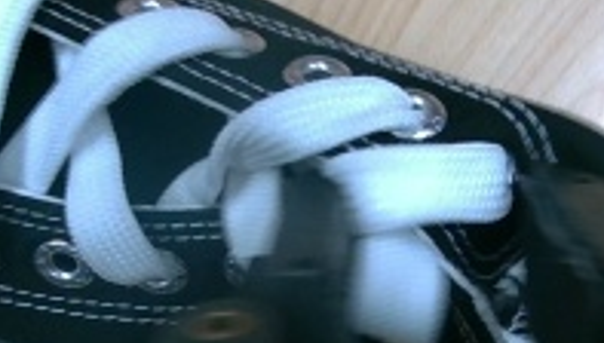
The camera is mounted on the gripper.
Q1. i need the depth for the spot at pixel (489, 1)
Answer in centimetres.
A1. ~16.3 cm

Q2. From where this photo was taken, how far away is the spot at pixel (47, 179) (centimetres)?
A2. ~10.9 cm

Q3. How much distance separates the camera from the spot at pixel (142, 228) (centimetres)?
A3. ~10.7 cm

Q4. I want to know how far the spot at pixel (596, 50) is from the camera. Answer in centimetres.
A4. ~16.0 cm

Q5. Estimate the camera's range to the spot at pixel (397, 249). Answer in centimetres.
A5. ~10.3 cm

